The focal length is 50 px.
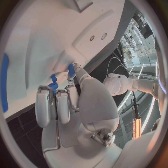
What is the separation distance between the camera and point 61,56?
0.087 m

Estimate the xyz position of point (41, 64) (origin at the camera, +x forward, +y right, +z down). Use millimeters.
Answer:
(64, -75, -28)

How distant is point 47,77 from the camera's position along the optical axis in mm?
105

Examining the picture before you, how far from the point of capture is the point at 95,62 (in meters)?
0.339

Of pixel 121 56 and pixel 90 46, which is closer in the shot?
pixel 90 46

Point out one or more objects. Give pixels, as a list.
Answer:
- board (52,31)

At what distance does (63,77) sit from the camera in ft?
0.615

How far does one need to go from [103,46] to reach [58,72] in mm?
199

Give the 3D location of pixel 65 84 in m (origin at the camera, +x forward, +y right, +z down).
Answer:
(0.280, -0.106, 0.005)

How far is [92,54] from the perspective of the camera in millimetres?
174

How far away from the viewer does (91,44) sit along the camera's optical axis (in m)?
0.109

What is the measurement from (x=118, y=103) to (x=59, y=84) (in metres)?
1.404

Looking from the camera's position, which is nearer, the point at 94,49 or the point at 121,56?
the point at 94,49

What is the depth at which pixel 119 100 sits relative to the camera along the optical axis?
993 mm

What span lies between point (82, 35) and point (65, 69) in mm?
86

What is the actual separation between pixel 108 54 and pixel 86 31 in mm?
454

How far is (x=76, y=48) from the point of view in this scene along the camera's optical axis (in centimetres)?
9.0

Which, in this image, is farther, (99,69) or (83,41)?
(99,69)
